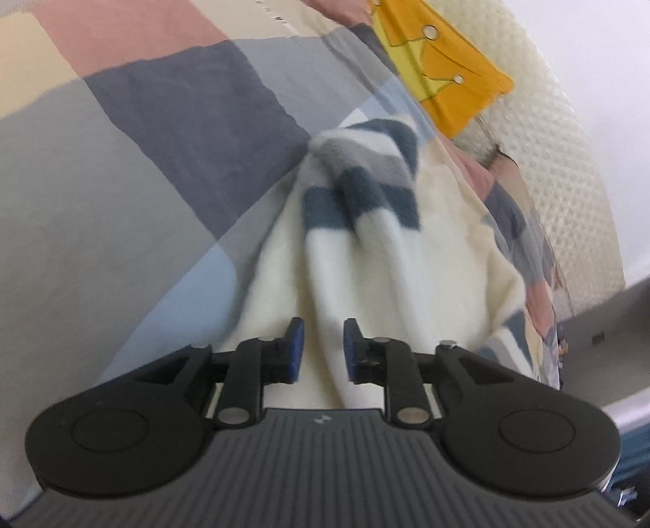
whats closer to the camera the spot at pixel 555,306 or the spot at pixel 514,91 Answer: That's the spot at pixel 514,91.
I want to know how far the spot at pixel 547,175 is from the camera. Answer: It's about 91.6 centimeters away.
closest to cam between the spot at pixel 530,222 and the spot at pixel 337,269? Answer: The spot at pixel 337,269, I think.
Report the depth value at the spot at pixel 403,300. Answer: The camera is 18.9 centimeters from the spot at pixel 403,300.
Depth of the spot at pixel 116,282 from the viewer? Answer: The depth is 13.1 centimeters.
